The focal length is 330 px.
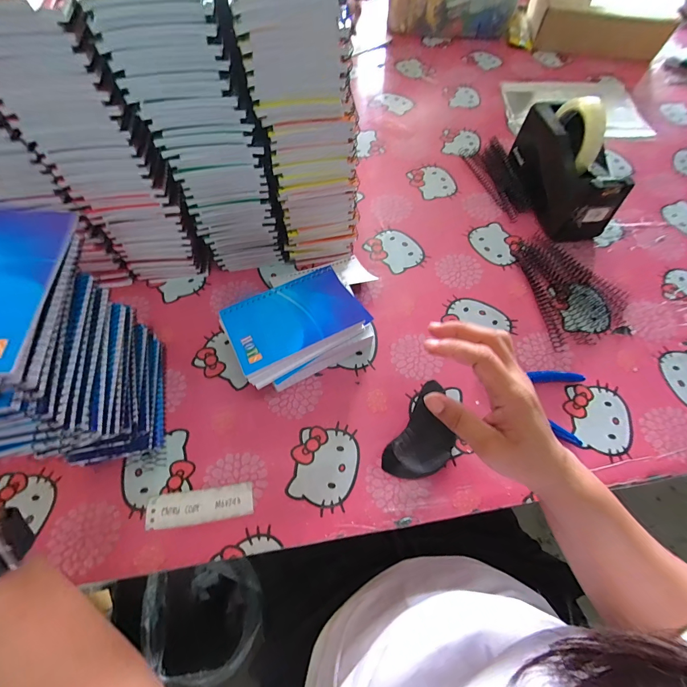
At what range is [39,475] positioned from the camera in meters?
0.354

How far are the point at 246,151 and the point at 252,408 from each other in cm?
27.3

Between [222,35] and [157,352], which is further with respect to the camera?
[157,352]

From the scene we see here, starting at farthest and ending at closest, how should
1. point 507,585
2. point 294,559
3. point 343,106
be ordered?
point 294,559, point 507,585, point 343,106

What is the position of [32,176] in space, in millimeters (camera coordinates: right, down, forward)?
(-314, -169, 335)

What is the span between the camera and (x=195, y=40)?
0.253m

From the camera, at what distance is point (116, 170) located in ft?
1.076

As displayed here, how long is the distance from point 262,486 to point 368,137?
612 millimetres

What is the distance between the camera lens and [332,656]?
0.326 metres

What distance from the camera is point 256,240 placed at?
0.436 metres

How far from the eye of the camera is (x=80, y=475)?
35.3 cm

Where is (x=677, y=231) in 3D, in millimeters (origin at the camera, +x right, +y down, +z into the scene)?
(516, -173, 513)

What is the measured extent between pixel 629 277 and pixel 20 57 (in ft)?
2.233

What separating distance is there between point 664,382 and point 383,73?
30.58 inches

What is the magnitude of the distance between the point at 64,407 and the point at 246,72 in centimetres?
30.6

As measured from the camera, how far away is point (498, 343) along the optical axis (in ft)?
0.818

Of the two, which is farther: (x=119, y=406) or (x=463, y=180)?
(x=463, y=180)

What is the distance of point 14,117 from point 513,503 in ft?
1.881

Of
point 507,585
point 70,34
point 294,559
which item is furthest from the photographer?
point 294,559

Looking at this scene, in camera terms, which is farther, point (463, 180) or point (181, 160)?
point (463, 180)

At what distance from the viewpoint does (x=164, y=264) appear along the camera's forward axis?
0.446 meters

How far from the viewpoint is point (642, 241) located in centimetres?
50.9

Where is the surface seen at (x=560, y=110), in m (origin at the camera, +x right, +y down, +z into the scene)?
(0.318, -0.341, 0.487)
